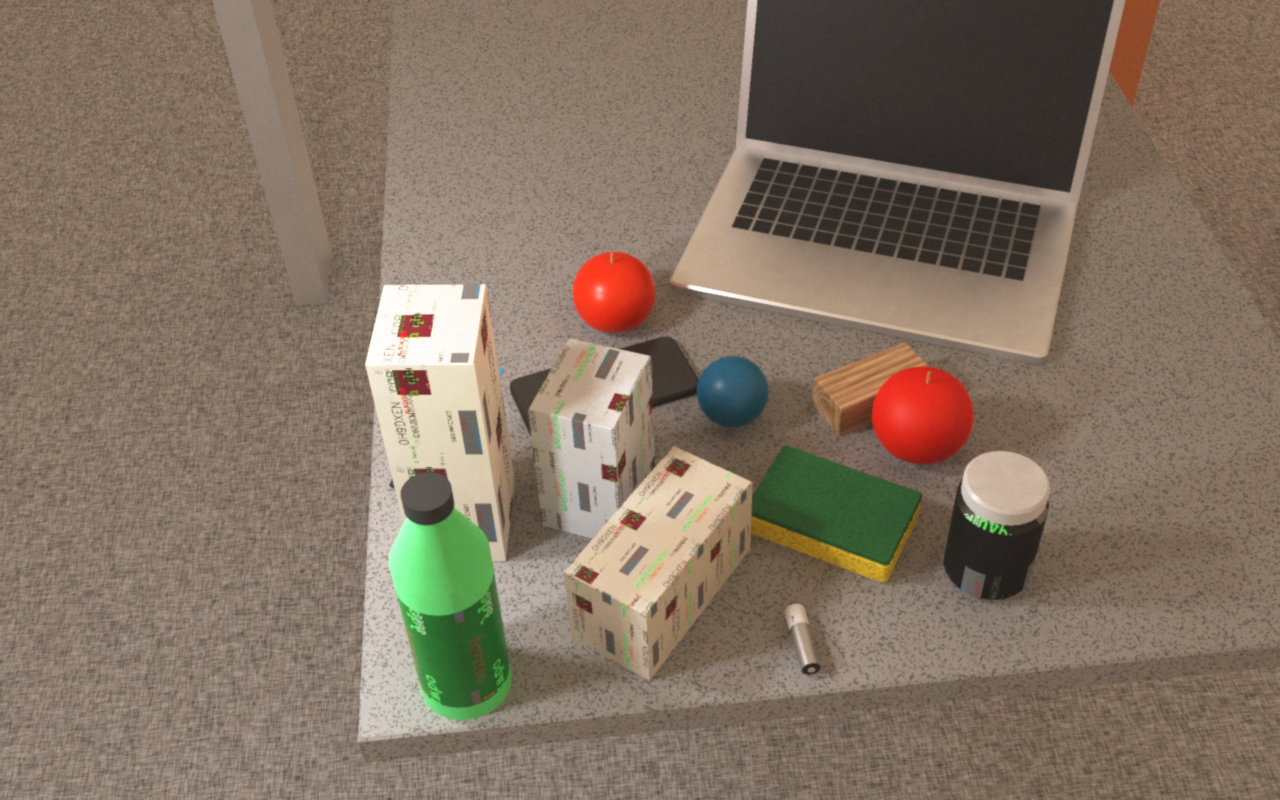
The real-world distance between the laptop seen at 908,167 and the bottle seen at 449,602 is approximately 0.7 meters.
Relative to the camera, the box seen at 444,399 sits at a depth of 0.9 meters.
Of the bottle seen at 449,602 and the laptop seen at 908,167, the one farther from the camera is the laptop.
The spot at 734,384 and the box seen at 444,399 sit about 0.3 meters from each other.
The distance between the camera and the spot at 177,144 comes out to 2.9 meters.
A string stretched from the spot at 249,624 to the spot at 177,144 would measure 1.3 meters.
The actual distance between the spot at 1135,20 and the spot at 1182,629 is close to 1.9 meters.
The spot at 740,47 appears at a camera distance of 1.5 meters.
